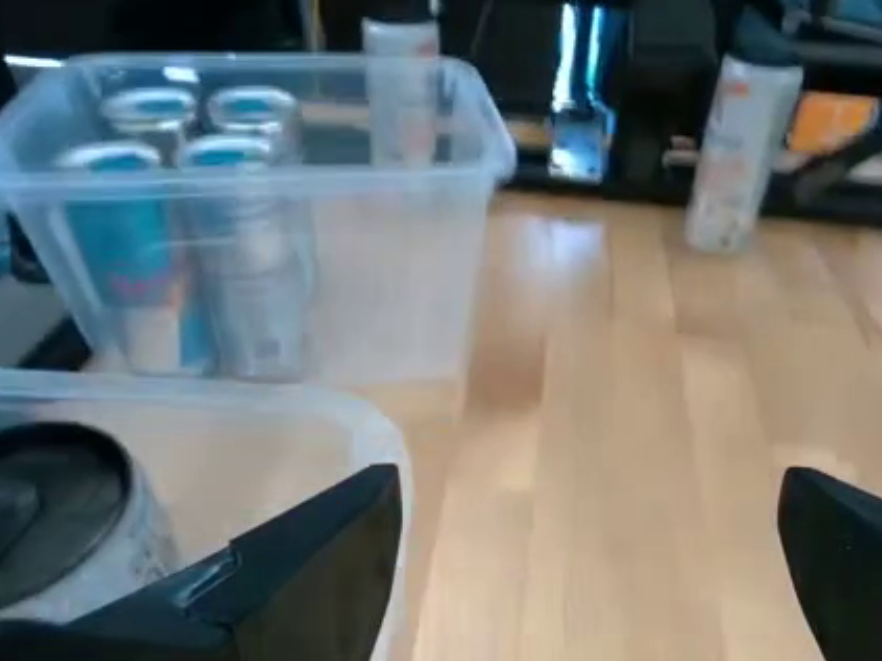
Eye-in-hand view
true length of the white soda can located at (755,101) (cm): 15.0
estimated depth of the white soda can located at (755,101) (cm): 49.6
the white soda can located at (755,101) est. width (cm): 5.7
